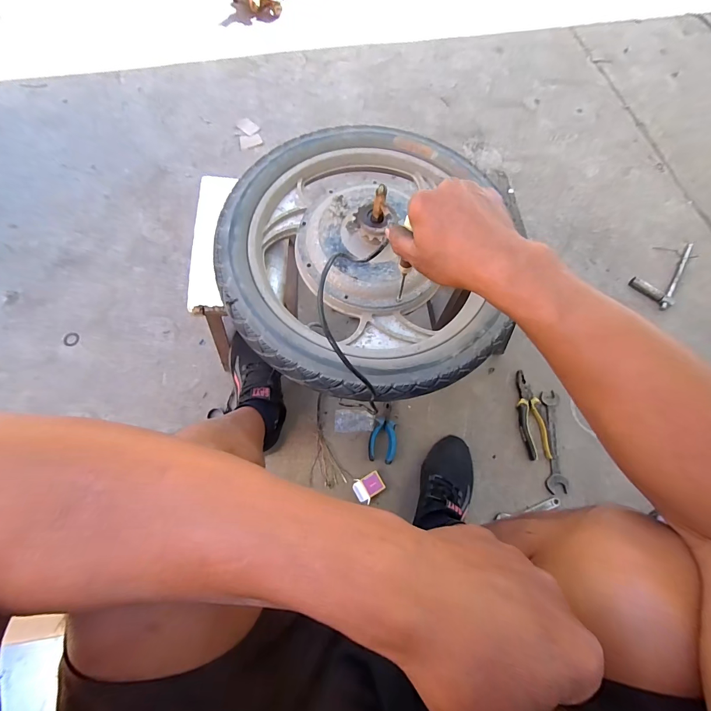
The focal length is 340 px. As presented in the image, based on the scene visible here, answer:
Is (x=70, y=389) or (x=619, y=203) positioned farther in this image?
(x=619, y=203)

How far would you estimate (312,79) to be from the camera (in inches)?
40.80

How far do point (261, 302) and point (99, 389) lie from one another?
1.783 ft

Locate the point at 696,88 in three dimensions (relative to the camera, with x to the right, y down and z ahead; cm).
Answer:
(103.2, -80.8, 102.5)

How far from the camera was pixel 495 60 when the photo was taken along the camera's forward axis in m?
1.07

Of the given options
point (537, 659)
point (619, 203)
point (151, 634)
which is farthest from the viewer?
point (619, 203)

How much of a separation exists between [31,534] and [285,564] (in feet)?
0.35

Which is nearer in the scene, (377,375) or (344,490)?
(377,375)

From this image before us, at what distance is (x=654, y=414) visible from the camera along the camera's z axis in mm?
214

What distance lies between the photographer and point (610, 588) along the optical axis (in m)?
0.21

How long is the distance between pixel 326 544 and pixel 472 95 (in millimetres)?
1302

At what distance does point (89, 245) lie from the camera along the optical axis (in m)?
0.87

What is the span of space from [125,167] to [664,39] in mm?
1726

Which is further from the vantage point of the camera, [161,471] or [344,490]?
[344,490]

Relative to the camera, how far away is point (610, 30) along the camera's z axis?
3.705 feet

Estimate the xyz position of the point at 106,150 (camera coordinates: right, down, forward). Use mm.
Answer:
(-698, -575, 950)

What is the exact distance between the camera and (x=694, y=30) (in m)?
1.11

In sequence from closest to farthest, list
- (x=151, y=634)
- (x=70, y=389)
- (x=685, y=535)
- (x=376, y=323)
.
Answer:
(x=151, y=634) → (x=685, y=535) → (x=376, y=323) → (x=70, y=389)

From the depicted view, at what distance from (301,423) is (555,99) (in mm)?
1216

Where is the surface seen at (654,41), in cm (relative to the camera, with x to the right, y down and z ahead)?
(97.4, -102.4, 110.3)

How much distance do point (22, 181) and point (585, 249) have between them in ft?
5.12

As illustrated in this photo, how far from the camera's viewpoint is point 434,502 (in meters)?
0.60

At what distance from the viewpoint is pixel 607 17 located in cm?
115.0
